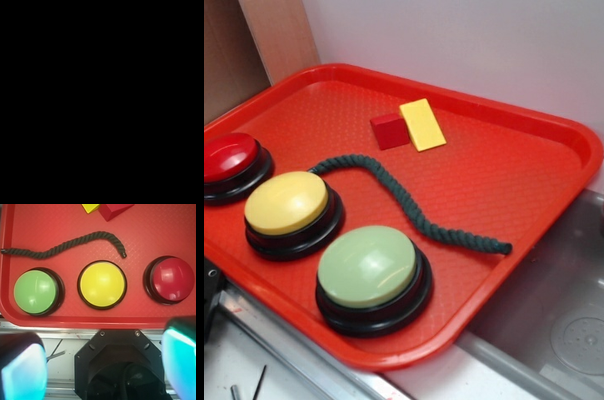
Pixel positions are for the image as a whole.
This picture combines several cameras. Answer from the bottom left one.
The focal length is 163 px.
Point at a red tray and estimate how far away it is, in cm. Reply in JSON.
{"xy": [177, 209], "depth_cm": 31.1}
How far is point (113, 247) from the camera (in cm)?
30.0
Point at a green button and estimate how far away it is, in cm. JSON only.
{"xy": [36, 292], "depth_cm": 25.9}
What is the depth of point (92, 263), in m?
0.27
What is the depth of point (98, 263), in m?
0.27
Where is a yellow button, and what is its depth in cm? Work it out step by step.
Position in the image: (102, 285)
Endpoints: (77, 285), (126, 285)
Size in the image = 126 − 77 = 49 px
True size ≈ 7.9 cm
Depth = focal length × true size / size in the image = 163 × 7.9 / 49 = 26.3 cm
